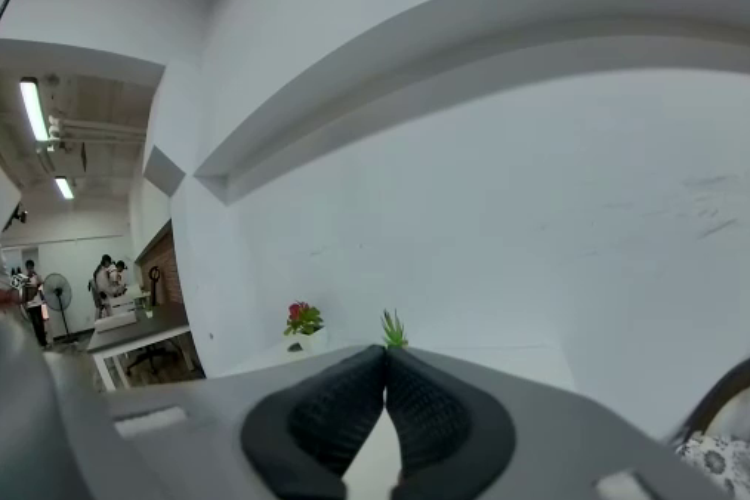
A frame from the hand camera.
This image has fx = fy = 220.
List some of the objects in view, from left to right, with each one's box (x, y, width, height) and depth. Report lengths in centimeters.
green potted plant: [284, 302, 43, 50], 59.1 cm
green potted plant: [382, 311, 26, 37], 49.3 cm

